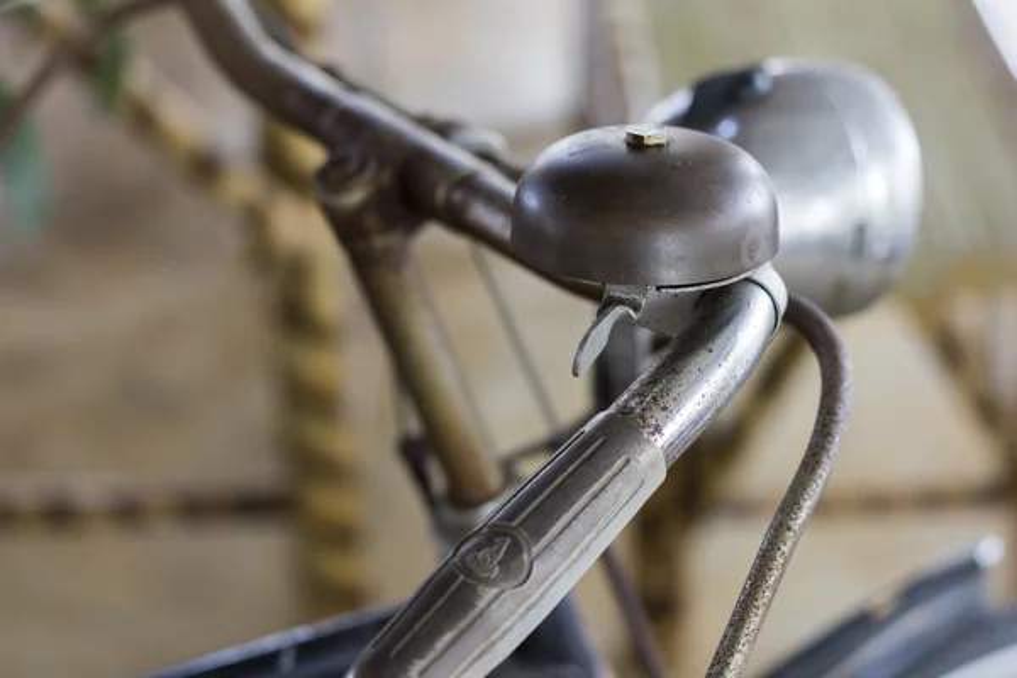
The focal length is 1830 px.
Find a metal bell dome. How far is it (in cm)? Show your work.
Location: (644, 207)
Edge pixels: (516, 207), (773, 211)
Size in the image = √((773 - 516)² + (211 - 207)²) = 257 px
Real size ≈ 6.0 cm
Distance from the camera = focal length × real size / size in the image = 1830 × 6.0 / 257 = 42.7 cm
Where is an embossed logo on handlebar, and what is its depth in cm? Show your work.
Location: (495, 556)
Edge pixels: (453, 558), (533, 556)
Size in the image = √((533 - 453)² + (558 - 556)²) = 80 px
Real size ≈ 1.7 cm
Distance from the camera = focal length × real size / size in the image = 1830 × 1.7 / 80 = 38.9 cm
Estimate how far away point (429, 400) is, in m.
0.564
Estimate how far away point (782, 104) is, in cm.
56.0
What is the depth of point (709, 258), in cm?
42.2
